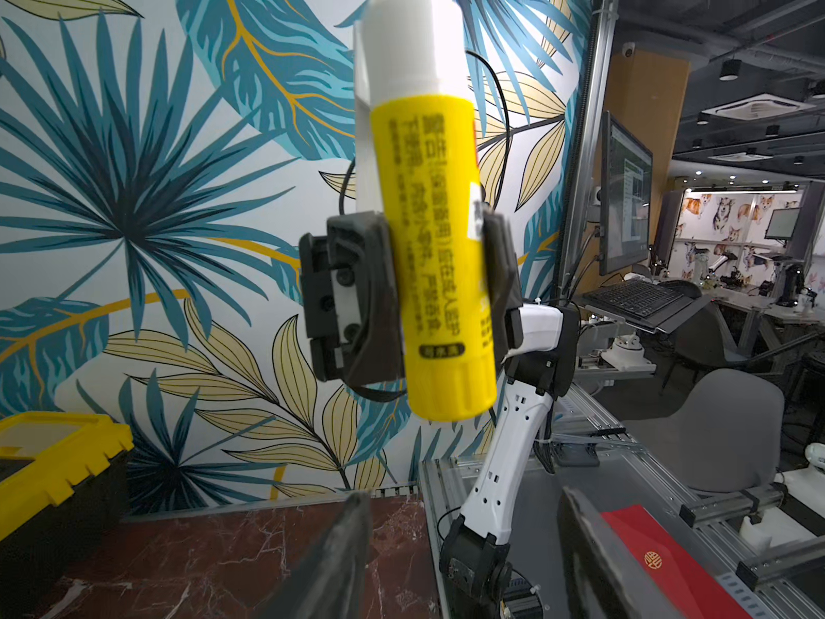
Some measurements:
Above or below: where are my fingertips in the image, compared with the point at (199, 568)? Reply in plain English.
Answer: The fingertips appear above the point at (199, 568) in the image.
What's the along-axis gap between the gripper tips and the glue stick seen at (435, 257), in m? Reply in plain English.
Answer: 0.010 m forward.
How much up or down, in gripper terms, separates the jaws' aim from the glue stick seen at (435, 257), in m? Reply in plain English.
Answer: The glue stick seen at (435, 257) is 0.063 m up.
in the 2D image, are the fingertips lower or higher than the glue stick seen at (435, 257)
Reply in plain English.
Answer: The fingertips are lower in the 2D image.
